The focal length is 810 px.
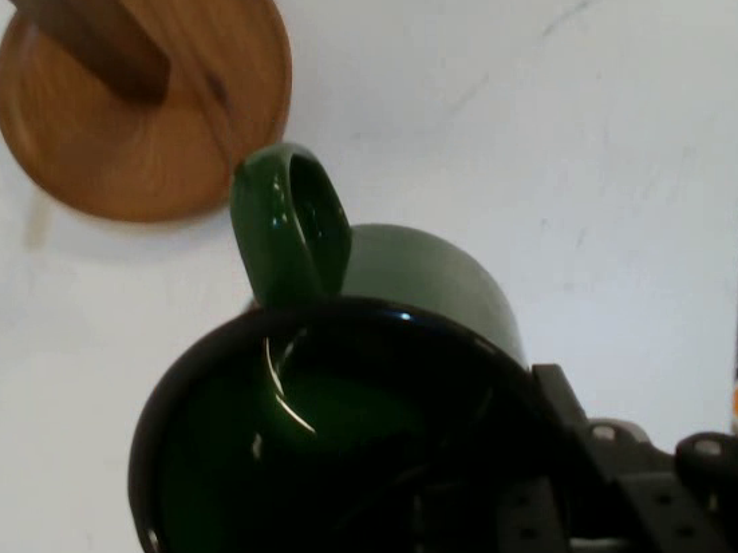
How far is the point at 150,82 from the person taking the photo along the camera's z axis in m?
0.380

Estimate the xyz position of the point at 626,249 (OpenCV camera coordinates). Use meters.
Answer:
(0.122, -0.013, 0.383)

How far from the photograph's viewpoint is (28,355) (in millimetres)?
401

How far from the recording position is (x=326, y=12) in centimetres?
41.1

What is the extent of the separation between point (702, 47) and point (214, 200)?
248mm

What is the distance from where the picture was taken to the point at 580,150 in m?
0.391

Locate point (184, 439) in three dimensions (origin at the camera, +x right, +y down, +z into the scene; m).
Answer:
(-0.038, 0.034, 0.169)

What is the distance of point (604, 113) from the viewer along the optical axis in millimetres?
392

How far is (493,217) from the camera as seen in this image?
0.390 meters

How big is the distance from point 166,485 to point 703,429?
0.281 meters

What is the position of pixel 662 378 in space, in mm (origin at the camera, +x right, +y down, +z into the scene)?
(135, 47, 374)

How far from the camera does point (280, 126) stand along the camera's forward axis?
15.56 inches

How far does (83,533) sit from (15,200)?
16.7cm

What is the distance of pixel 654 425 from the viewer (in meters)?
0.371

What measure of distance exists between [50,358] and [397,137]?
20.1cm

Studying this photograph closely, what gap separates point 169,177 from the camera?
398 millimetres

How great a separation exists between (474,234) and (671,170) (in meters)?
0.098

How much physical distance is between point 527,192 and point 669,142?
2.81 inches
